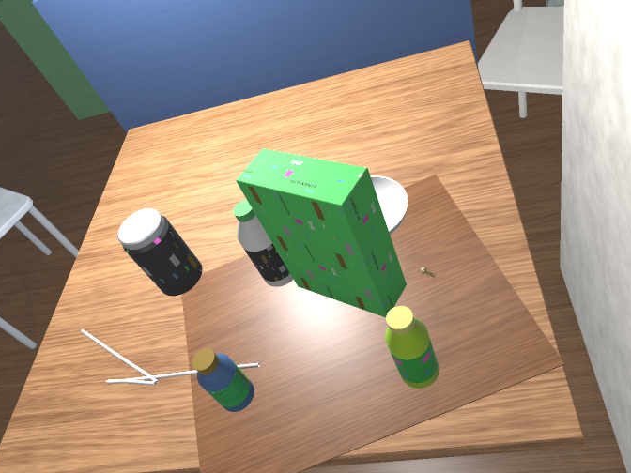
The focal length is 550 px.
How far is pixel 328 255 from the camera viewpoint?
704 mm

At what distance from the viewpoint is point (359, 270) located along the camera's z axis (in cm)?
69.0

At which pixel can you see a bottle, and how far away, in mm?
(410, 348), 612 mm

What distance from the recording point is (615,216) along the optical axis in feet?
3.282

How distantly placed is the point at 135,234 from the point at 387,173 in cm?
42.6

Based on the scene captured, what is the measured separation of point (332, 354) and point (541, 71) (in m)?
1.260

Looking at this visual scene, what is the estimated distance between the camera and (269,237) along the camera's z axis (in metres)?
0.783

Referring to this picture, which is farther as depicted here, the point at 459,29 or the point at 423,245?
the point at 459,29

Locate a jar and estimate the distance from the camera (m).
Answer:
(160, 251), 0.834 m

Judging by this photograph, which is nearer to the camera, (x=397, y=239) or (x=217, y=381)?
(x=217, y=381)

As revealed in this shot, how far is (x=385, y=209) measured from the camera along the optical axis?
0.885 m

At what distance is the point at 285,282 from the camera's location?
851mm

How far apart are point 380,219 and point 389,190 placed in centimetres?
22.2

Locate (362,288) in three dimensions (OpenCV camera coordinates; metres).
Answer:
(0.063, 0.069, 0.725)

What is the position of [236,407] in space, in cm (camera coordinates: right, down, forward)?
(-10.6, 22.8, 73.0)

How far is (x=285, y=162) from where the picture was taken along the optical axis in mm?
669

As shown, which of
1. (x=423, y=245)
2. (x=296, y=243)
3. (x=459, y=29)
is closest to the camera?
(x=296, y=243)

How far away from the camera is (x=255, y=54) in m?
1.167

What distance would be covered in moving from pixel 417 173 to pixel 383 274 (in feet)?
0.904
